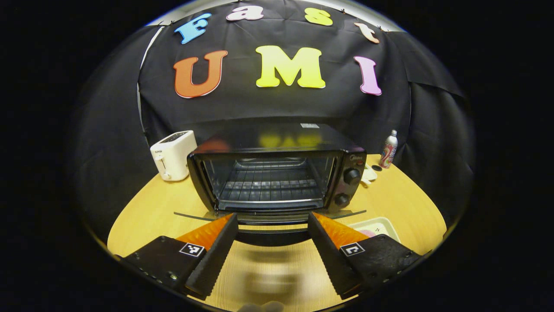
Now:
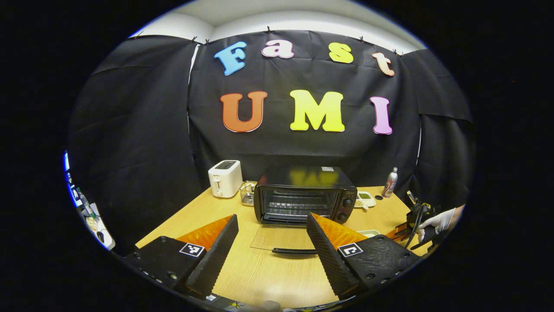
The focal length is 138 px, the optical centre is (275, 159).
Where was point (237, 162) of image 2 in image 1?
[189, 132]
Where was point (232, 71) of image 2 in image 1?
[190, 39]
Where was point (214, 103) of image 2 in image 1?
[166, 72]
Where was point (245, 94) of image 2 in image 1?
[202, 56]
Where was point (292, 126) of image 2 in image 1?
[259, 83]
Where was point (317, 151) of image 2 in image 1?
[292, 110]
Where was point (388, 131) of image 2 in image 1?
[378, 91]
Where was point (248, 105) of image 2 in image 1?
[204, 67]
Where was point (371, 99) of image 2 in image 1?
[355, 58]
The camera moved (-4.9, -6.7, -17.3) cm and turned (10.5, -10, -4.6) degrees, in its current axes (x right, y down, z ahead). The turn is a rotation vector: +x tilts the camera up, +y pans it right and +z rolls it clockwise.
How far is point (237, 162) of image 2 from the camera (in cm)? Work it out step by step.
In image 1: (189, 132)
Lens distortion: too large to triangulate
Estimated depth: about 72.2 cm
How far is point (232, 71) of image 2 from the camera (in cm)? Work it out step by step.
In image 1: (190, 39)
Lens distortion: too large to triangulate
Estimated depth: about 70.9 cm
